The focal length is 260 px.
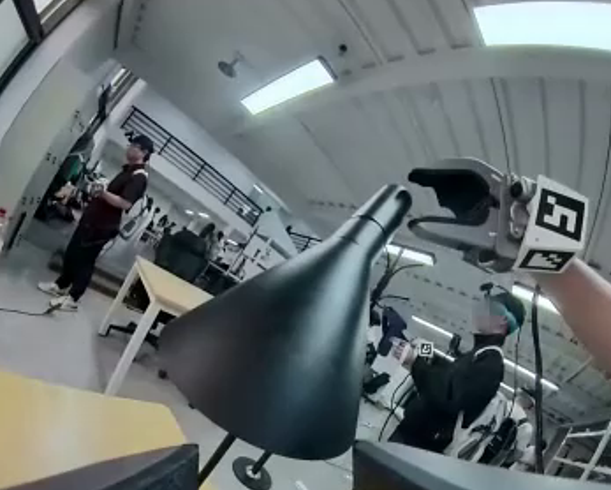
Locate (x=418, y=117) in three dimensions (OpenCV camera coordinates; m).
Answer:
(0.926, -1.080, 2.160)

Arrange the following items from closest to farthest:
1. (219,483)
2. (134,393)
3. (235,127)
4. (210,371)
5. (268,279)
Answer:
(210,371) < (268,279) < (219,483) < (134,393) < (235,127)

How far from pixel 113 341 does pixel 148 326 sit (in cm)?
107.8

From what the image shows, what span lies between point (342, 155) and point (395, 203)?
3.160m

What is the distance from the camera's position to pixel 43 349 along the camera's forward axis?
1.121 metres

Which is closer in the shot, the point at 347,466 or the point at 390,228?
the point at 390,228

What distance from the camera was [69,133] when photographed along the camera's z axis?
1.997 meters

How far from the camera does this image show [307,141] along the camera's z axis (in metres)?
3.410

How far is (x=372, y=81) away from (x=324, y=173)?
1995mm

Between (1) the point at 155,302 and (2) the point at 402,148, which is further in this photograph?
(2) the point at 402,148

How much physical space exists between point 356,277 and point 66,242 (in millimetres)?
4082

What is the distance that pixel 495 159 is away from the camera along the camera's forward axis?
1.982m

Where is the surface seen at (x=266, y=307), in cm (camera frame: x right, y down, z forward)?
(-2.1, 3.3, 14.0)

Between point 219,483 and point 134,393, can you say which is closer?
point 219,483

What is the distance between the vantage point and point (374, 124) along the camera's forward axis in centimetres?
253.4

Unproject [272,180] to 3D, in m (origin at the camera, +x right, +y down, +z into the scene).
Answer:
(-0.560, -1.119, 4.659)

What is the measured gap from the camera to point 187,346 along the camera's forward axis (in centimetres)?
11.7

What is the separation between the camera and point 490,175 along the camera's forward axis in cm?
30.1

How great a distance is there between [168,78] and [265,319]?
4.334 meters

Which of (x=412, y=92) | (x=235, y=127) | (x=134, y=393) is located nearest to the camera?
(x=134, y=393)

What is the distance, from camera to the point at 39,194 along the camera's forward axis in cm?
204.8

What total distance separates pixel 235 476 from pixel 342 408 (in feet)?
5.606

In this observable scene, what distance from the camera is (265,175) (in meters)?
4.566
